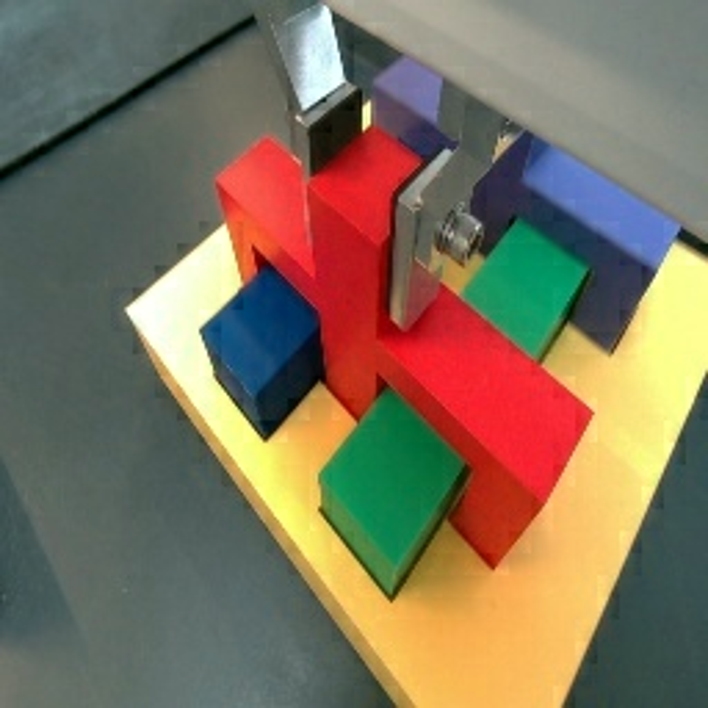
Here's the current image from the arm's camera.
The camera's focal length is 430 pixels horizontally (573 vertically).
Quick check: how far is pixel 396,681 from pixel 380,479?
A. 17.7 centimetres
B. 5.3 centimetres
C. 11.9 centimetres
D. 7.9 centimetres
B.
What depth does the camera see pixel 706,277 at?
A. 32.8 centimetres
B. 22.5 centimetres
B.
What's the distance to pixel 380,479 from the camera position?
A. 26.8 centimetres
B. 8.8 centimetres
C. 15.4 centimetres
C.
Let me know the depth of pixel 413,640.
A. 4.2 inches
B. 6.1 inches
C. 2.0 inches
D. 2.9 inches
B.
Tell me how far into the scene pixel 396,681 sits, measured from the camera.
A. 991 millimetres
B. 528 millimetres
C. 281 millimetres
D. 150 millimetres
D.
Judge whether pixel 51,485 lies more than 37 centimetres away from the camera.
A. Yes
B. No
B.
